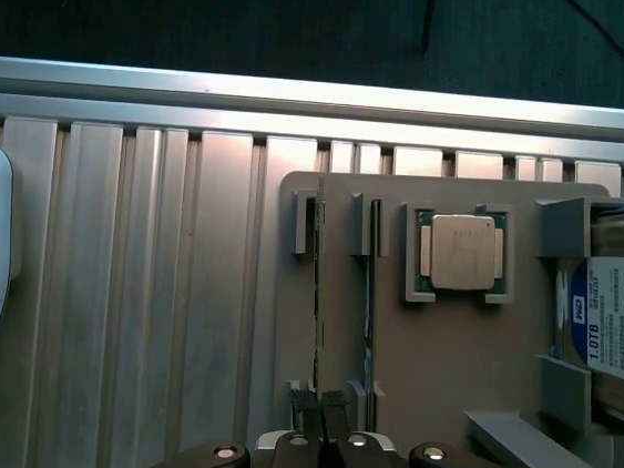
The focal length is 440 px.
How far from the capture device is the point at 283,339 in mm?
257

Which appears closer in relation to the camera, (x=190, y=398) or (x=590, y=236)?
(x=590, y=236)

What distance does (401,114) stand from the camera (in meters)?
0.279

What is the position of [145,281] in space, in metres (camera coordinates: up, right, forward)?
(-0.028, -0.100, 0.258)

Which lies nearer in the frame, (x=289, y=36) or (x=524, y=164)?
(x=524, y=164)

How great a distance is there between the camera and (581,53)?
1.221 metres

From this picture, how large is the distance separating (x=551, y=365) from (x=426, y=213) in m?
0.115

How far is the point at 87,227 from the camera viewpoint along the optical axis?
0.842ft

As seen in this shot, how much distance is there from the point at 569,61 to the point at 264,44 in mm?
838

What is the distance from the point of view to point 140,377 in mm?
255

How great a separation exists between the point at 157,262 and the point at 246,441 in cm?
11.9

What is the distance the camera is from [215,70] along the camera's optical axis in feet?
3.611

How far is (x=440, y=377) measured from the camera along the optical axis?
0.261 metres

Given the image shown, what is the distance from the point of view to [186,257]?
262 millimetres

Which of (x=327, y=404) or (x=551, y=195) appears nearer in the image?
(x=327, y=404)

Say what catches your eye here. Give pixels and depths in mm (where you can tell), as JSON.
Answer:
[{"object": "ram", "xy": [319, 284]}, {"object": "hard drive", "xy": [615, 334], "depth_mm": 217}, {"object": "CPU", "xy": [462, 252], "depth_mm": 252}]

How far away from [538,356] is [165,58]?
3.603 ft

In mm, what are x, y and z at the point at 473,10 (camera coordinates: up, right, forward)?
(610, 441, 1194)
